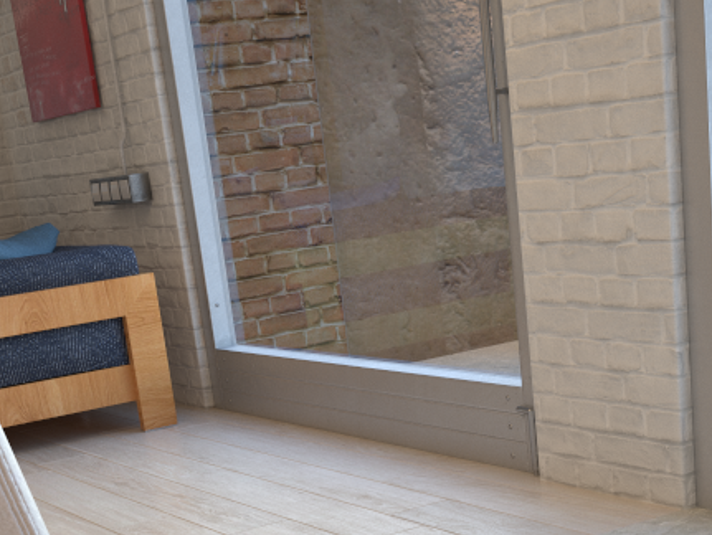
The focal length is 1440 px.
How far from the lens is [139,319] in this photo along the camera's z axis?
16.7ft

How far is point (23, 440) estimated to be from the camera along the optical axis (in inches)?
207

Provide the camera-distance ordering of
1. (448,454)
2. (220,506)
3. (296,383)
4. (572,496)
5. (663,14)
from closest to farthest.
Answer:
1. (663,14)
2. (572,496)
3. (220,506)
4. (448,454)
5. (296,383)

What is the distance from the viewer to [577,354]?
350 centimetres

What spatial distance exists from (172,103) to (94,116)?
659 mm

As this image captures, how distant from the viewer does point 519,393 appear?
3.78 m

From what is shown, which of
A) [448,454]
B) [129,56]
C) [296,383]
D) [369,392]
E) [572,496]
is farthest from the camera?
[129,56]

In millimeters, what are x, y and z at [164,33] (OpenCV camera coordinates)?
(-657, -771, 5295)

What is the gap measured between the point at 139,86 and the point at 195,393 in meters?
1.10

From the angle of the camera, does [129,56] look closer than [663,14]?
No

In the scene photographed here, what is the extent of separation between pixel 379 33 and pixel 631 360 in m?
1.36

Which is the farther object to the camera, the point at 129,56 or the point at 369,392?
the point at 129,56

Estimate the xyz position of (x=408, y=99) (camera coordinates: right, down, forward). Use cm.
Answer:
(14, -44, 416)

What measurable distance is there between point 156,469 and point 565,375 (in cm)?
146

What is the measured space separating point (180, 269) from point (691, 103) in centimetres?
265

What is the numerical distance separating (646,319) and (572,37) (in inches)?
25.1

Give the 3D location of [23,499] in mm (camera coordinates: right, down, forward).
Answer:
(-268, 183, 1153)

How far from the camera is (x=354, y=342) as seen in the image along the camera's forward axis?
15.1 ft

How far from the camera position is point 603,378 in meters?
3.42

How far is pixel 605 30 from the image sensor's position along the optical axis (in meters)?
3.30

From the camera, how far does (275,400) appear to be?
16.4 feet

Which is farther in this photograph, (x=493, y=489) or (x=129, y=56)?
(x=129, y=56)

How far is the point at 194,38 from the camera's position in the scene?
17.2 ft
